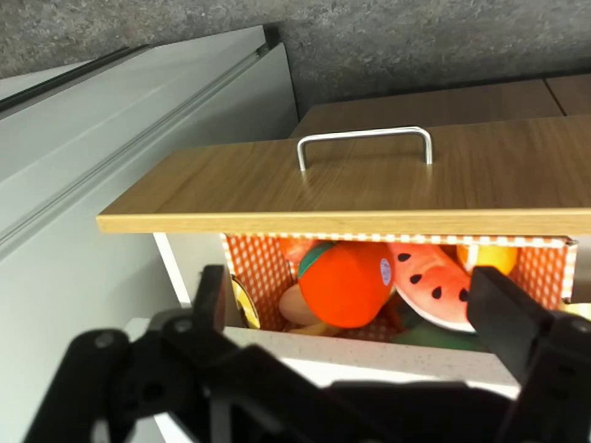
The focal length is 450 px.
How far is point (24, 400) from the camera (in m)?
0.421
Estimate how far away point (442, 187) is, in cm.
30.8
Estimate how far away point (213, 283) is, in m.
0.140
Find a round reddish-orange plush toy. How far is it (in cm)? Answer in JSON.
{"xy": [346, 275], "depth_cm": 36.0}
